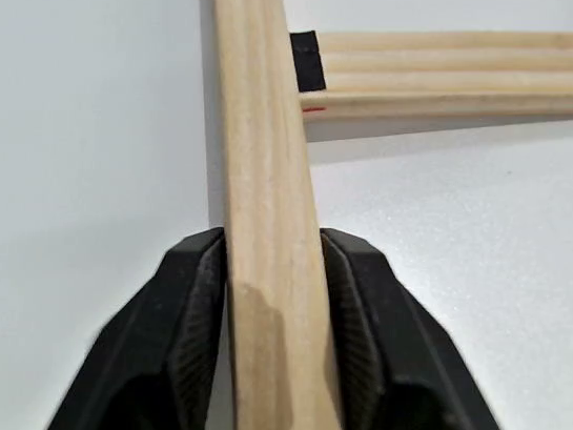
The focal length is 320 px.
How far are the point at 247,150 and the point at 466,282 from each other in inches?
3.17

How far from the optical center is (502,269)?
0.105 meters

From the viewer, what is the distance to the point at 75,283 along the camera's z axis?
4.04 inches

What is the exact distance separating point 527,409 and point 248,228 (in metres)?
0.094

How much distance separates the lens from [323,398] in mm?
66

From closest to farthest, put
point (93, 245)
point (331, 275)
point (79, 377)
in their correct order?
1. point (79, 377)
2. point (331, 275)
3. point (93, 245)

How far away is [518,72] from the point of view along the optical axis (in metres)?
0.123

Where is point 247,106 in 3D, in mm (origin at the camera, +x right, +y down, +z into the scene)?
(-12, -33, 98)

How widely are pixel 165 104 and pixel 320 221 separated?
7.8 cm

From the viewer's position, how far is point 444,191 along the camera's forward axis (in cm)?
11.6

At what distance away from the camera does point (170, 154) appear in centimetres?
12.0

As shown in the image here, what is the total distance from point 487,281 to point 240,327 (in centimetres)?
8.1

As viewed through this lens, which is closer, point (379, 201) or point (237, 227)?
point (237, 227)

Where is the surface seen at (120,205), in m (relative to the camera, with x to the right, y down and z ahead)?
(-0.060, -0.003, 0.113)

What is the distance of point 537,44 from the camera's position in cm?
12.9

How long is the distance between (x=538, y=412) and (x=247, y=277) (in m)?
0.091

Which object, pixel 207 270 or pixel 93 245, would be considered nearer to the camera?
pixel 207 270

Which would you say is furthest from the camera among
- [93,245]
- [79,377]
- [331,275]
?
[93,245]

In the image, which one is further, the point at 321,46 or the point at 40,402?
the point at 321,46

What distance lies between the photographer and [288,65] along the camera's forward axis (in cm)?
10.3

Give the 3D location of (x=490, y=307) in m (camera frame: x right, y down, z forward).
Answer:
(0.064, 0.029, 0.100)

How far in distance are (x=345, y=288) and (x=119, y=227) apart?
0.083 meters

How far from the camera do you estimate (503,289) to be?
0.103m
